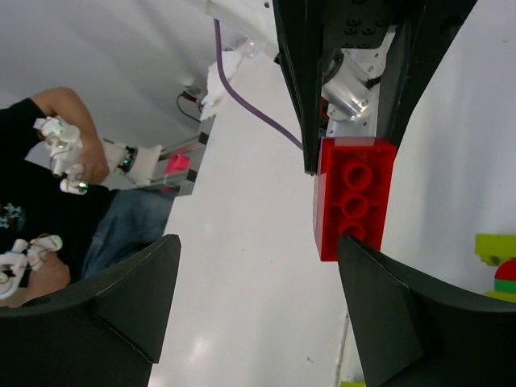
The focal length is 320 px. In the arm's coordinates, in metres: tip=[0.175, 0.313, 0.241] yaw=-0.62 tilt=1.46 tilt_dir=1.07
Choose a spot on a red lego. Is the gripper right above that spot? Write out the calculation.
Red lego: at (351, 189)
Where the gripper would land: (453, 314)
Error right in the image ≈ 0.037 m (measured in the arm's xy plane; from this camera angle, the point appears left of the landing spot)
Error up in the image ≈ 0.026 m
Image right, in the arm's axes = (cos(yaw), sin(yaw)) = (cos(-0.62), sin(-0.62)) = (0.814, -0.581)
Image up, in the arm's axes = (-sin(yaw), cos(yaw)) = (0.581, 0.814)
Move = error right * image right + error up * image up = 0.037 * (0.814, -0.581) + 0.026 * (0.581, 0.814) = (0.045, 0.000) m
New position = tip + move = (0.175, 0.313) + (0.045, 0.000) = (0.220, 0.313) m
Distance to move = sqrt(0.045^2 + 0.000^2) = 0.045 m
Lined up (within 0.02 m)? 0.045 >= 0.02, so no
